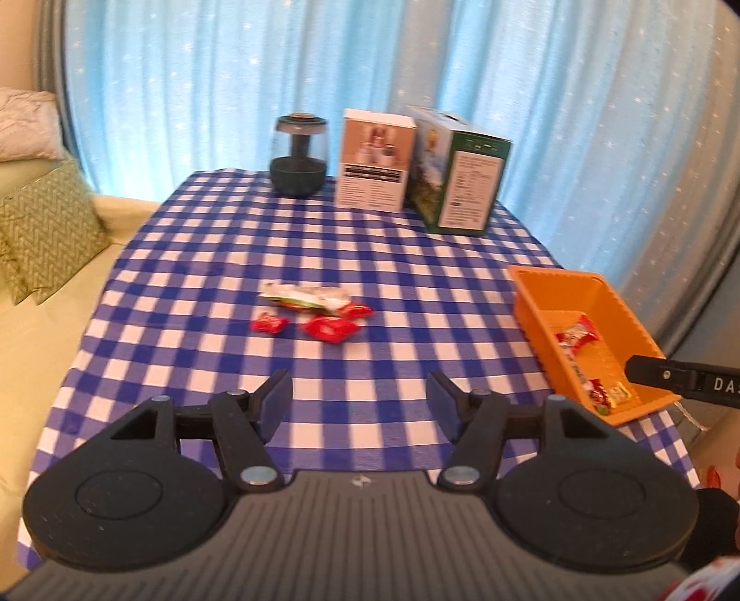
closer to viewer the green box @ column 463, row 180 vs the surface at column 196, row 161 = the green box @ column 463, row 180
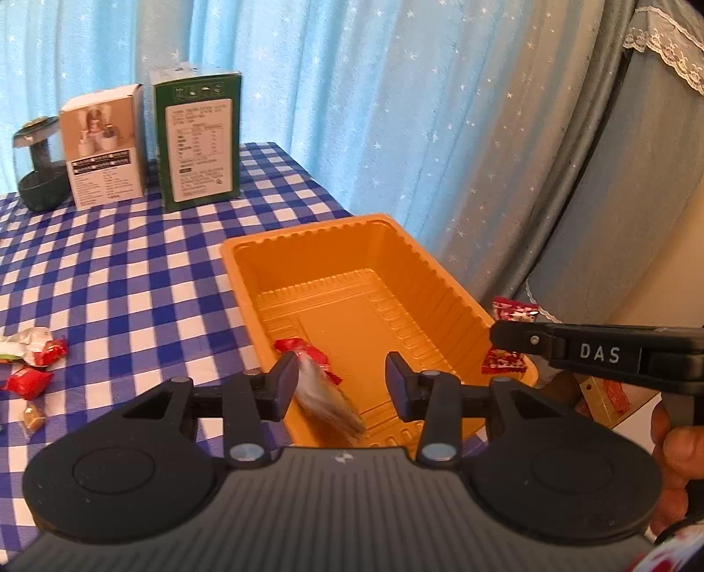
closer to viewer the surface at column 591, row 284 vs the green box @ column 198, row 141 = the green box @ column 198, row 141
